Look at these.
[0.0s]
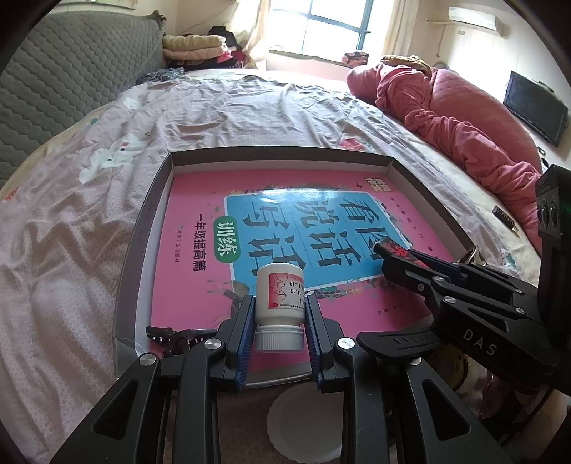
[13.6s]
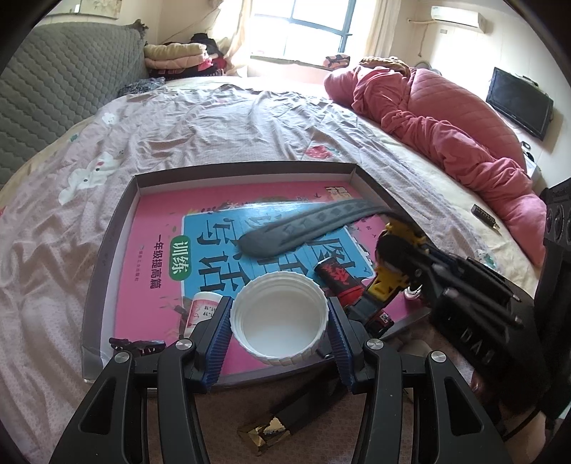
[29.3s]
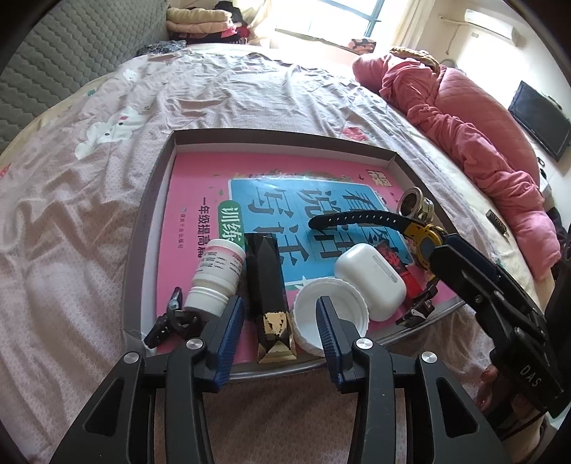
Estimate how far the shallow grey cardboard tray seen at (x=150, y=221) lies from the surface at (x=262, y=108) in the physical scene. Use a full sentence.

The distance of the surface at (x=262, y=108) from the shallow grey cardboard tray seen at (x=150, y=221) is about 299 millimetres.

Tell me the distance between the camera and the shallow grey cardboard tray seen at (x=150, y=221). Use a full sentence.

By my estimate, the shallow grey cardboard tray seen at (x=150, y=221) is 139 millimetres from the camera.

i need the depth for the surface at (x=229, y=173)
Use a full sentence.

From where the picture was taken, the surface at (x=229, y=173) is about 207 millimetres away.

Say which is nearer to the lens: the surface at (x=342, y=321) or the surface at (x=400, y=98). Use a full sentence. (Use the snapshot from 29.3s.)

Of the surface at (x=400, y=98) and the surface at (x=342, y=321), the one nearer the lens is the surface at (x=342, y=321).

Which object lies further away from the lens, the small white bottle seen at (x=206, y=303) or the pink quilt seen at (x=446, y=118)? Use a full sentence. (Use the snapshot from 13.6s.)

Of the small white bottle seen at (x=206, y=303) and the pink quilt seen at (x=446, y=118), the camera is farther from the pink quilt.

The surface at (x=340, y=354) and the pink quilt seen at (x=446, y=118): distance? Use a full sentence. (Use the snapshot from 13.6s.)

The distance separating the surface at (x=340, y=354) and the pink quilt seen at (x=446, y=118) is roughly 926 millimetres.

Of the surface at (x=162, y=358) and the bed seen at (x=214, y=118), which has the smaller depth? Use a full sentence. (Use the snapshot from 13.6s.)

Out of the surface at (x=162, y=358) and the bed seen at (x=214, y=118), closest to the camera is the surface at (x=162, y=358).

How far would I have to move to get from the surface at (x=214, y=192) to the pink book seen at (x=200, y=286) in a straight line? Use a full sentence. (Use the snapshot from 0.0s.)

The distance separating the surface at (x=214, y=192) and the pink book seen at (x=200, y=286) is roughly 107 millimetres.

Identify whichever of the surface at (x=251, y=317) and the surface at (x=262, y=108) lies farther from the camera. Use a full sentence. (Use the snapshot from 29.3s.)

Given the surface at (x=251, y=317) and the surface at (x=262, y=108), the farther one from the lens is the surface at (x=262, y=108).

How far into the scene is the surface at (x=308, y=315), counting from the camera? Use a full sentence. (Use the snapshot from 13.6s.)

In camera coordinates, the surface at (x=308, y=315) has a depth of 108 millimetres.

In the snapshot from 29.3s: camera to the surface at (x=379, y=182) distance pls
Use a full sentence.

The surface at (x=379, y=182) has a depth from the camera of 263 millimetres.

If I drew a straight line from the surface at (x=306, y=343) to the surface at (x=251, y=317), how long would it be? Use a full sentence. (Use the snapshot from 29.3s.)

The 3D distance between the surface at (x=306, y=343) and the surface at (x=251, y=317) comes to 38 millimetres.

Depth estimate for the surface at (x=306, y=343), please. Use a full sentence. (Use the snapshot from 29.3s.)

The camera depth at the surface at (x=306, y=343) is 113 millimetres.

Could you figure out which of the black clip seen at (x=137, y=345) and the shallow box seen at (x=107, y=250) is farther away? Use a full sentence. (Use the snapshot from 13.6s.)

Seen from the camera, of the black clip seen at (x=137, y=345) and the shallow box seen at (x=107, y=250) the further one is the shallow box.

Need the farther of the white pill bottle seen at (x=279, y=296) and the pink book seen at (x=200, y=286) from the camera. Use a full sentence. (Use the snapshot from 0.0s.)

Of the white pill bottle seen at (x=279, y=296) and the pink book seen at (x=200, y=286), the one with the larger depth is the pink book.

